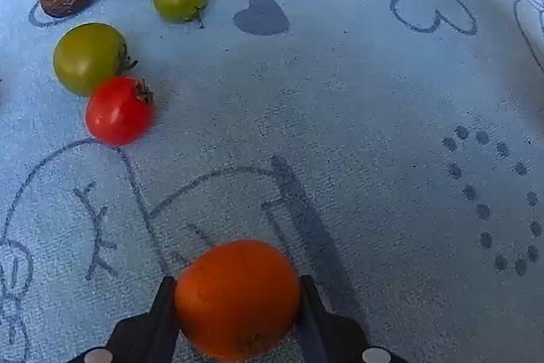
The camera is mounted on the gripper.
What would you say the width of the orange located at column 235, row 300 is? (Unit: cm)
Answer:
about 3.7 centimeters
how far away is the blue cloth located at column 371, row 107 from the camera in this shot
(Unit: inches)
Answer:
about 6.6 inches
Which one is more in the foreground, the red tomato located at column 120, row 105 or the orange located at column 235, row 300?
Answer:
the orange
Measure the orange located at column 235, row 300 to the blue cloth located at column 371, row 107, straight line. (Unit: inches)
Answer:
about 4.7 inches
